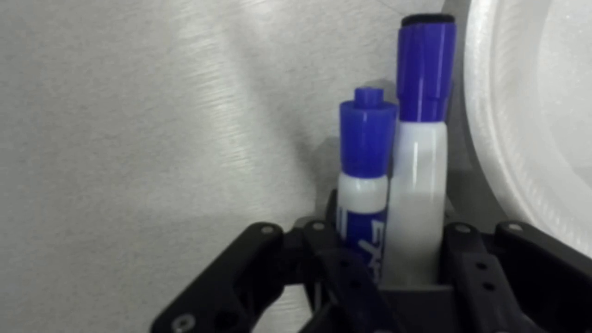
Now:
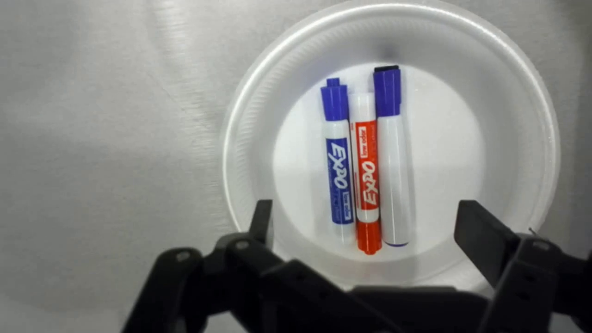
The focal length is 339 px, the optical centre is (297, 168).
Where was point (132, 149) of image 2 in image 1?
[274, 79]
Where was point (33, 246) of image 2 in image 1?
[120, 260]
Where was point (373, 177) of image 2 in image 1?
out of view
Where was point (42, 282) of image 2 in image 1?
[133, 317]
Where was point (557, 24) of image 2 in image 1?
out of view
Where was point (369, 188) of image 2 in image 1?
out of view
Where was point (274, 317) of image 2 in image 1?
on the gripper
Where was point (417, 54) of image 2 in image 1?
out of view
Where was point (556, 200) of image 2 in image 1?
out of view
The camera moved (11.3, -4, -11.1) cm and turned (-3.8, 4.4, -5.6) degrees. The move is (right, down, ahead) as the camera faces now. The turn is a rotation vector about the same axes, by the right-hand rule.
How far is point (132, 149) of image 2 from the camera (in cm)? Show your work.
In image 1: (274, 79)
Lens distortion: small
With the camera's turn undone = (274, 79) rotated by (3.8, -4.4, 5.6) degrees = (257, 51)
Shift in x = 257 - 132 = 125 px
Pixels from centre = 257 - 297 = -40 px
Depth = (focal length * move right - pixels from centre * move ahead) / shift = (339 * 11.3 - (-40) * (-11.1)) / 125 = (3830.7 - 444) / 125 = 3386.7 / 125 = 27.1 cm
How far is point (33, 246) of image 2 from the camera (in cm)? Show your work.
In image 1: (120, 260)
Lens distortion: small
With the camera's turn undone = (120, 260) rotated by (3.8, -4.4, 5.6) degrees = (81, 220)
Shift in x = 81 - 33 = 48 px
Pixels from centre = 81 - 297 = -216 px
Depth = (focal length * move right - pixels from centre * move ahead) / shift = (339 * 11.3 - (-216) * (-11.1)) / 48 = (3830.7 - 2397.6) / 48 = 1433.1 / 48 = 29.9 cm
